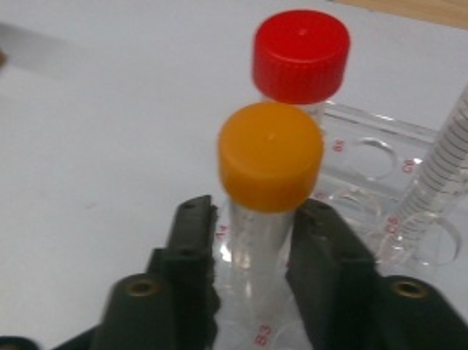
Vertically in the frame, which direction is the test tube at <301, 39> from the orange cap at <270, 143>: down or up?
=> up
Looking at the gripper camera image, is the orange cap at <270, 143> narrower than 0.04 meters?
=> yes
